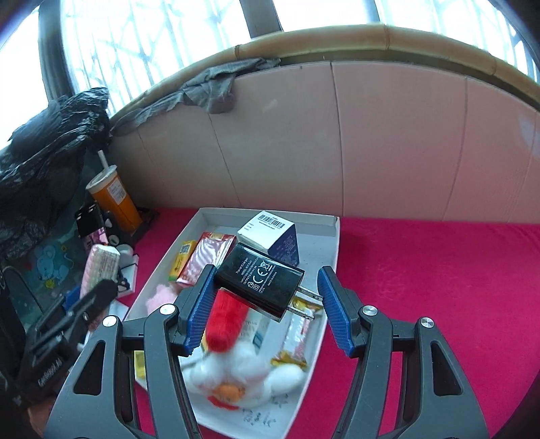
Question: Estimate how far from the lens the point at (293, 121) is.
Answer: Somewhere near 0.270 metres.

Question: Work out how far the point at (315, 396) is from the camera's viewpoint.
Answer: 0.161 metres, roughly.

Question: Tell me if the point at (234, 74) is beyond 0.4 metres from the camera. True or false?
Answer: false

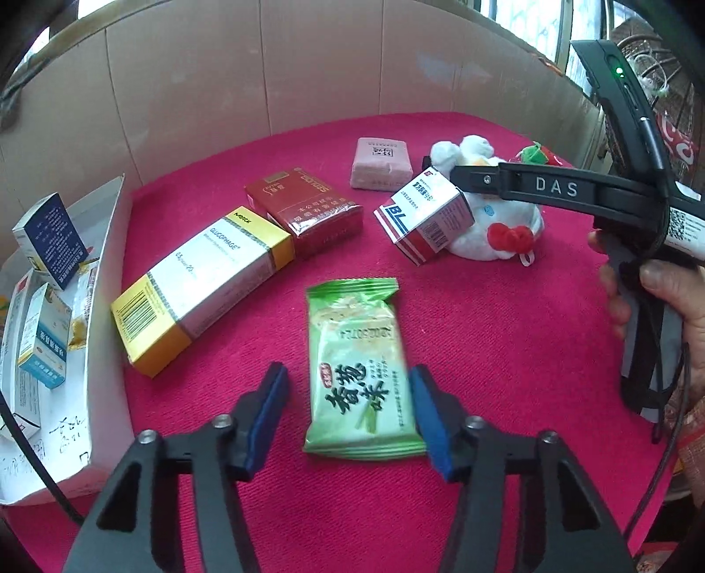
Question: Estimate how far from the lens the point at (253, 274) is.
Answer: Somewhere near 0.148 metres.

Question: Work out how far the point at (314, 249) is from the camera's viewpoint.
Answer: 0.172 metres, roughly.

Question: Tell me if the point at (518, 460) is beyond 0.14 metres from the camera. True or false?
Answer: false

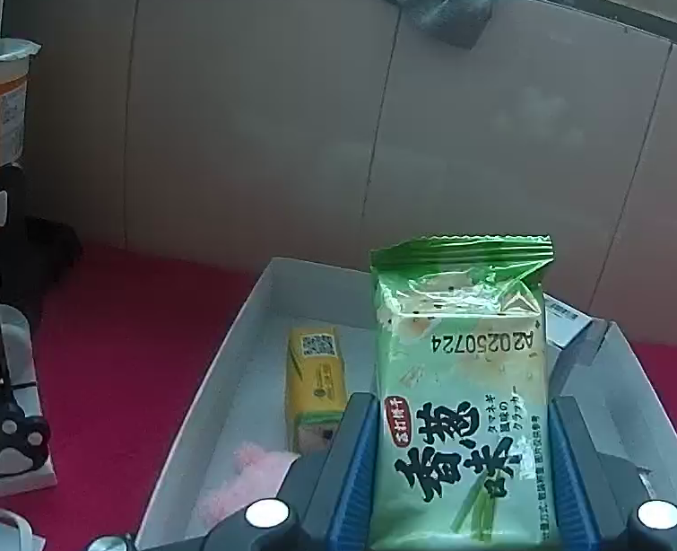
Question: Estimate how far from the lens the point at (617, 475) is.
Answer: Somewhere near 0.082 metres.

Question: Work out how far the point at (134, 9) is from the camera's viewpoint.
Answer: 0.363 metres, roughly.

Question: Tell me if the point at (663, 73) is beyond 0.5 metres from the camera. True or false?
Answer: false

